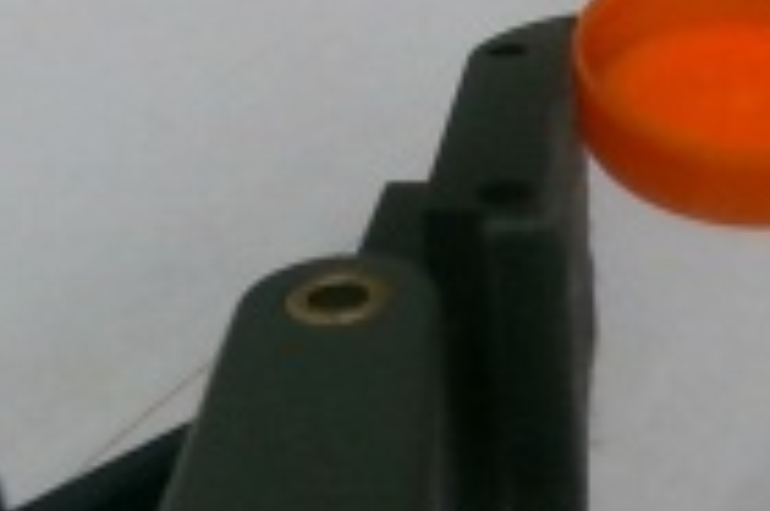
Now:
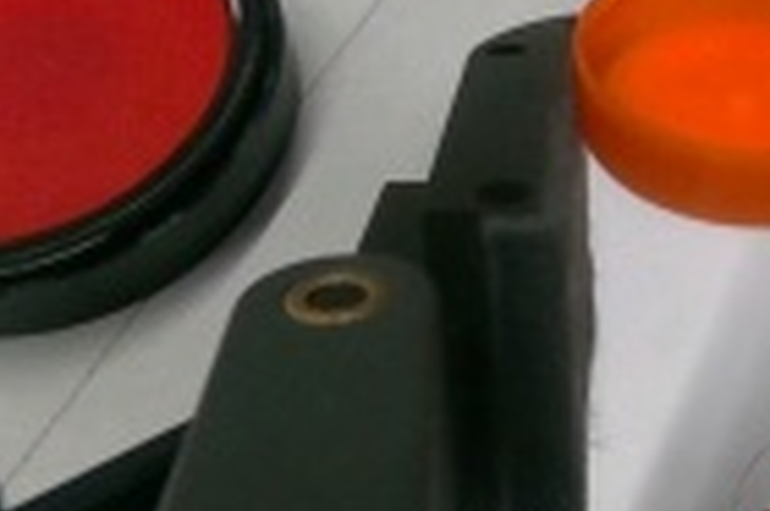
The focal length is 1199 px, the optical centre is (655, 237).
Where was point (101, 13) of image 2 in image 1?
out of view
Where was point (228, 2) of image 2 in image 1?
out of view
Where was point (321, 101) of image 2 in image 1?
out of view
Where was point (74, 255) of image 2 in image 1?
out of view
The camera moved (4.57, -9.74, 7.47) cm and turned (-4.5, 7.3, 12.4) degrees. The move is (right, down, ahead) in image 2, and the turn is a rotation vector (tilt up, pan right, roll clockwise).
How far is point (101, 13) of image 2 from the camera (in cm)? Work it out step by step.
Same point in image 1: out of view, so can't triangulate
Depth ≈ 16.3 cm
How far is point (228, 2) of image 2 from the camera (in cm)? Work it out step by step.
Same point in image 1: out of view, so can't triangulate
Depth ≈ 16.4 cm
